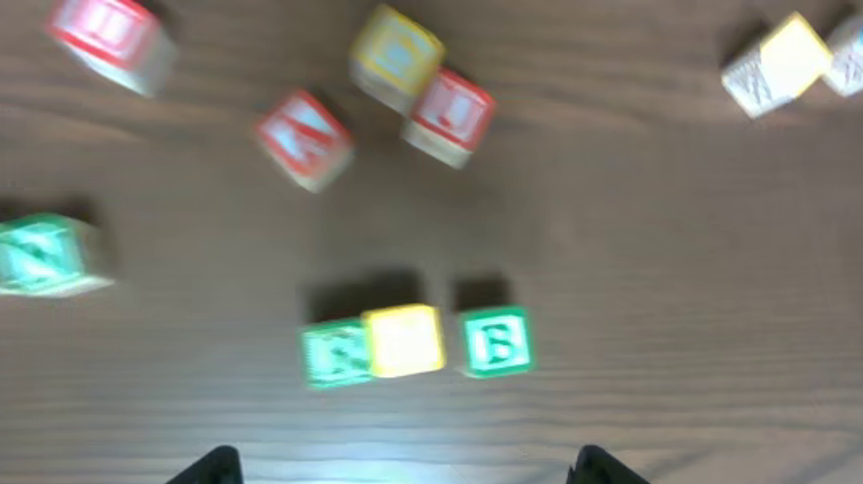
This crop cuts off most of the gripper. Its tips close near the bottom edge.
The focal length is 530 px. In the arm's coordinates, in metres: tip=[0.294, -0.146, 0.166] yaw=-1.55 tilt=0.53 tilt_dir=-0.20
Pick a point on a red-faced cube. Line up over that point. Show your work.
Red-faced cube: pixel (450, 120)
Going straight down, the gripper lands at: (360, 383)
Error right in the image ~ 0.040 m
Error up in the image ~ 0.122 m
Image right, in the arm's axes = (cos(yaw), sin(yaw)) = (cos(-1.55), sin(-1.55)) = (0.021, -1.000)
Image up, in the arm's axes = (-sin(yaw), cos(yaw)) = (1.000, 0.021)
Move = error right * image right + error up * image up = 0.040 * (0.021, -1.000) + 0.122 * (1.000, 0.021) = (0.123, -0.037) m
Target = tip + move = (0.294, -0.146) + (0.123, -0.037) = (0.417, -0.183) m
Length of the move = sqrt(0.123**2 + (-0.037)**2) = 0.128 m
Lined up already (within 0.02 m)? 0.128 >= 0.02, so no
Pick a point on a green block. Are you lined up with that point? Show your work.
Green block: pixel (497, 328)
Going straight down, the gripper lands at: (360, 383)
Error right in the image ~ 0.063 m
Error up in the image ~ 0.026 m
Image right, in the arm's axes = (cos(yaw), sin(yaw)) = (cos(-1.55), sin(-1.55)) = (0.021, -1.000)
Image up, in the arm's axes = (-sin(yaw), cos(yaw)) = (1.000, 0.021)
Move = error right * image right + error up * image up = 0.063 * (0.021, -1.000) + 0.026 * (1.000, 0.021) = (0.027, -0.062) m
Target = tip + move = (0.294, -0.146) + (0.027, -0.062) = (0.321, -0.208) m
Length of the move = sqrt(0.027**2 + (-0.062)**2) = 0.068 m
Lined up (within 0.02 m)? 0.068 >= 0.02, so no
